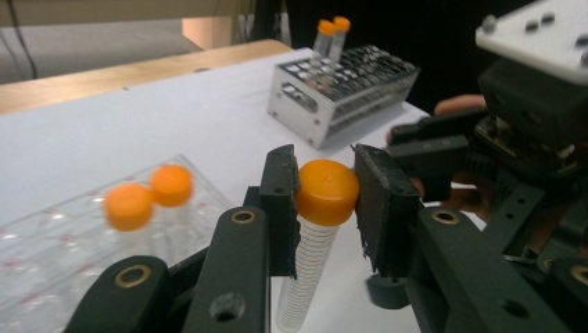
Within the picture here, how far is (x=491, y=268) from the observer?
0.057 m

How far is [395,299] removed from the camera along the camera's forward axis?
0.427ft

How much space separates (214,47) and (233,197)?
1.978m

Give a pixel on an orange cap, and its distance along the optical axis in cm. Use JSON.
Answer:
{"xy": [326, 190], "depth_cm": 10.0}

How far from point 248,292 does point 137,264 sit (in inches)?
1.02

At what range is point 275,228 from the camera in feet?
0.263

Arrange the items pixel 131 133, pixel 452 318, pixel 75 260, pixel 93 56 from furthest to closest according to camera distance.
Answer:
pixel 93 56 → pixel 131 133 → pixel 75 260 → pixel 452 318

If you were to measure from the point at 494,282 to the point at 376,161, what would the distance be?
0.161 ft

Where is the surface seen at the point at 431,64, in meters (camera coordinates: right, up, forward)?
(0.482, 0.356, 1.045)

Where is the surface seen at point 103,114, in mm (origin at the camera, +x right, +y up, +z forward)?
(-229, 63, 360)

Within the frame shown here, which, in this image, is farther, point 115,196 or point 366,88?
point 366,88

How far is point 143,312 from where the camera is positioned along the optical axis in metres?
0.049

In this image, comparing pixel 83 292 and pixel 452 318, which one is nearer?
pixel 452 318

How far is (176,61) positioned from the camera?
0.537 m

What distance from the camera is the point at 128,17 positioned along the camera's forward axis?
4.551ft

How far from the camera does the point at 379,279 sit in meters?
0.127

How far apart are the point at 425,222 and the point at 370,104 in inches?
15.22

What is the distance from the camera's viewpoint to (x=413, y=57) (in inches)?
42.67
